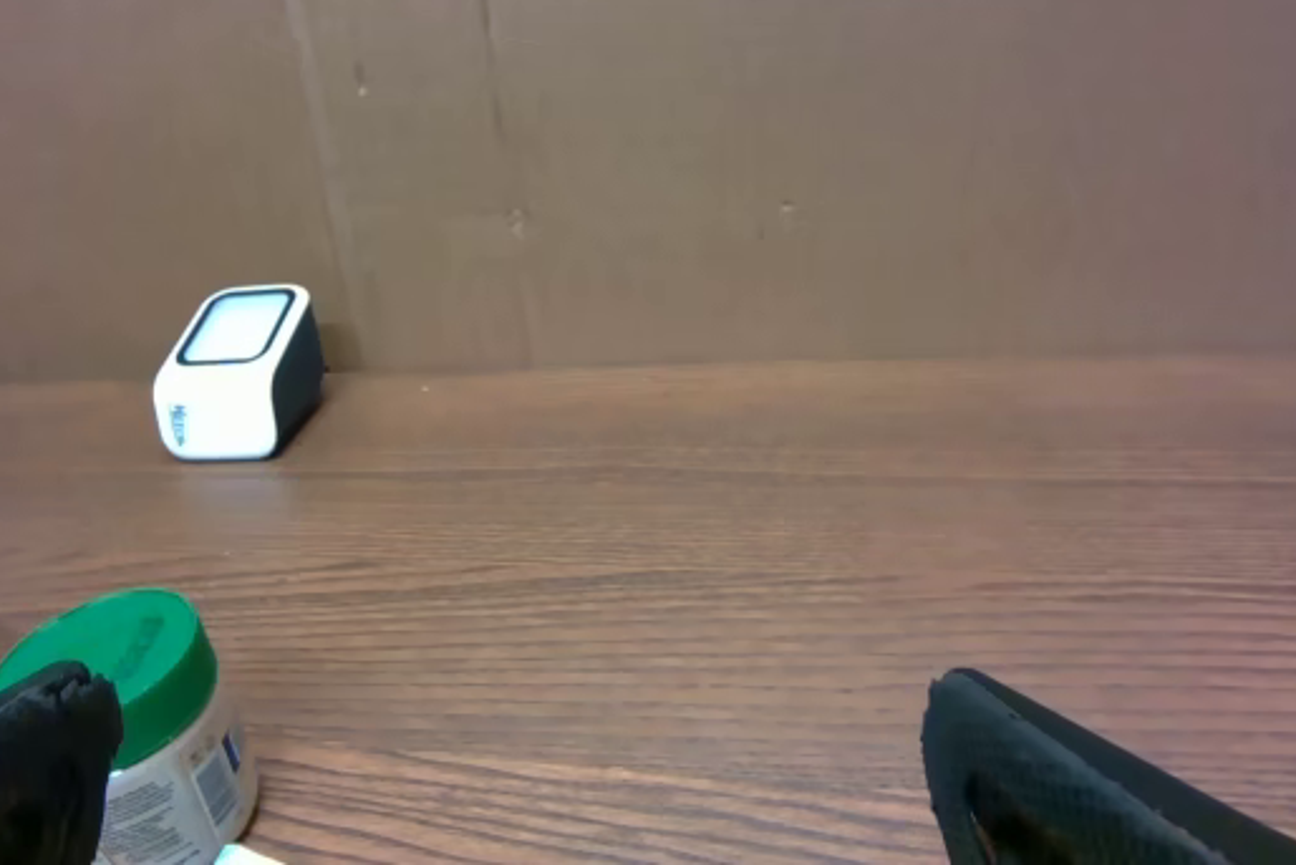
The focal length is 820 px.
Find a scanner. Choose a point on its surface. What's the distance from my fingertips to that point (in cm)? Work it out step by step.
Where the fingertips would meet: at (533, 707), depth ≈ 9.5 cm
Scanner: at (240, 371), depth ≈ 54.8 cm
Forward = object depth - fingertip depth = 54.8 - 9.5 = 45.3 cm
Right of the fingertips ≈ -19.7 cm
Down from the fingertips ≈ -5.8 cm
Total distance = √(forward² + right² + down²) = √(45.3² + (-19.7)² + (-5.8)²) = 49.7 cm
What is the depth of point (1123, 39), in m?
0.47
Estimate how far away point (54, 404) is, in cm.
70.6
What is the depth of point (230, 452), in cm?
56.1
